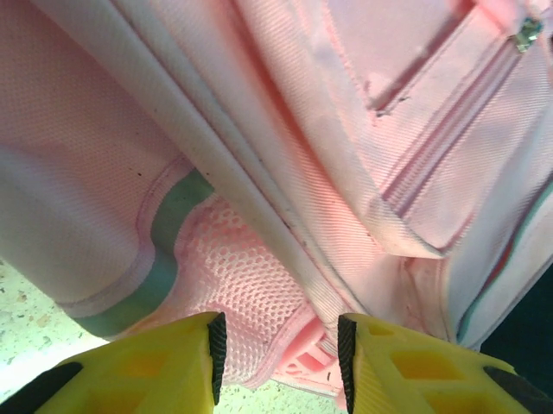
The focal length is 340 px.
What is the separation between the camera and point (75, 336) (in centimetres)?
12.5

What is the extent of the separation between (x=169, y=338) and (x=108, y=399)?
1.7cm

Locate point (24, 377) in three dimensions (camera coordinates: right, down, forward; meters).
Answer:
(-0.087, 0.059, 0.115)

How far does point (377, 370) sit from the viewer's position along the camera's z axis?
61mm

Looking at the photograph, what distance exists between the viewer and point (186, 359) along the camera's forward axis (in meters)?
0.065

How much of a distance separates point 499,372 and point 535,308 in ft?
2.155

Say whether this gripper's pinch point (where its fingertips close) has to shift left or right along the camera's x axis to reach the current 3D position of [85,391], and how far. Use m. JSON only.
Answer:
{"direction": "left", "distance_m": 0.033}

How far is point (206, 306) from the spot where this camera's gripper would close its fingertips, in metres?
0.031

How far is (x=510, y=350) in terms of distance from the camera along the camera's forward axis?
58.9 cm

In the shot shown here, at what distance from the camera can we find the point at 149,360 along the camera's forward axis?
2.78 inches

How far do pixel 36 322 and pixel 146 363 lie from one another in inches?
2.79

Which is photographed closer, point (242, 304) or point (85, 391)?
point (85, 391)

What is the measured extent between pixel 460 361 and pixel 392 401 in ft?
0.066

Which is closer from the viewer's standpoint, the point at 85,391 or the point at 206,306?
the point at 85,391

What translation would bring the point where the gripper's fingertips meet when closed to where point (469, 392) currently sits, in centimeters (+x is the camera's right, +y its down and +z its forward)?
(3.1, -0.3, -3.7)

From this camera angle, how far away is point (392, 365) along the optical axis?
6.4 cm

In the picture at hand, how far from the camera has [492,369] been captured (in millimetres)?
61

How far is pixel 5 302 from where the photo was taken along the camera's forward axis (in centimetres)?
10.7

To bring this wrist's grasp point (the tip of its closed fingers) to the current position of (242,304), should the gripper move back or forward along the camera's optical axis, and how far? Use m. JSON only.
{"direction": "forward", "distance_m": 0.024}

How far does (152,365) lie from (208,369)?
0.49 inches

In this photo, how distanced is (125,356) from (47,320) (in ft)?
0.233

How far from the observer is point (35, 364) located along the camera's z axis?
0.117 metres

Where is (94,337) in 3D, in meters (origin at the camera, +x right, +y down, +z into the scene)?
(-0.071, 0.051, 0.130)

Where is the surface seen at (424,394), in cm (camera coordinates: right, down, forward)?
(2.5, 3.2, 5.6)
